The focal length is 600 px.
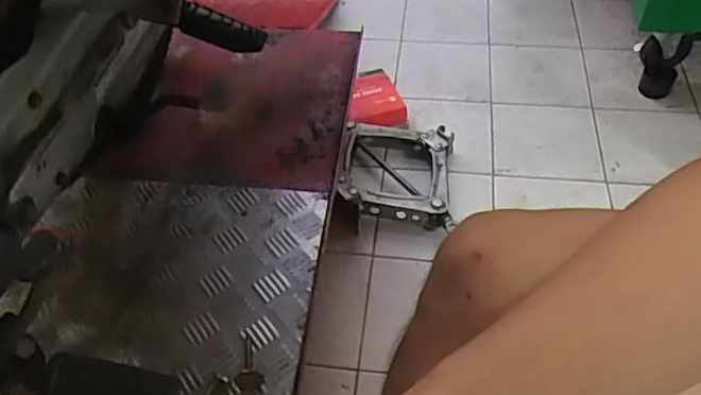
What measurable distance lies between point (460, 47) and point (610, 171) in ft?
1.45

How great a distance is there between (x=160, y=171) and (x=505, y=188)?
1.929 ft

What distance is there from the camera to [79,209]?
80.8 cm

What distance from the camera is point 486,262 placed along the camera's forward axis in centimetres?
35.2

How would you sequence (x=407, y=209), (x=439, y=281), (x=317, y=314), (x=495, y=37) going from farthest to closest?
(x=495, y=37) → (x=407, y=209) → (x=317, y=314) → (x=439, y=281)

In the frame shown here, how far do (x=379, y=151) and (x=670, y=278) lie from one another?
32.90 inches

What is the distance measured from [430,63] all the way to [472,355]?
109.8 cm

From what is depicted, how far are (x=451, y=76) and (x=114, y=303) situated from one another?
2.719 ft

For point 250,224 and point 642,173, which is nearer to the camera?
point 250,224

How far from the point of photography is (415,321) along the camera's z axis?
1.471 ft

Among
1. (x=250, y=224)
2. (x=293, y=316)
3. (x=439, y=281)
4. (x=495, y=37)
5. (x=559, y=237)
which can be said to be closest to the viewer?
(x=559, y=237)

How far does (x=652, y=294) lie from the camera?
261 millimetres

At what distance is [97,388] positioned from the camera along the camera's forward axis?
1.365ft

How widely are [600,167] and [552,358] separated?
913 millimetres

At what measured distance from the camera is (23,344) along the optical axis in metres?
0.51

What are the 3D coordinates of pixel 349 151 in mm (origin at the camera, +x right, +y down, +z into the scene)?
(-1, -82, 1063)

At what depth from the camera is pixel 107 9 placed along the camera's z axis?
1.684 feet

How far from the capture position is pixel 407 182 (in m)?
1.07

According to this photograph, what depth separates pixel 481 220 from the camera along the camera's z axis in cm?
38.3

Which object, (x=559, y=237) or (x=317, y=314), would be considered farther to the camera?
(x=317, y=314)

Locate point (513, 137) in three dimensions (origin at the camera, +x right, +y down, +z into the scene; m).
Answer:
(0.304, -0.112, 1.118)

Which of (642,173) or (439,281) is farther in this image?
(642,173)

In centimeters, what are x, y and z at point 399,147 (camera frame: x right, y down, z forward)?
(9.0, -9.2, 109.2)
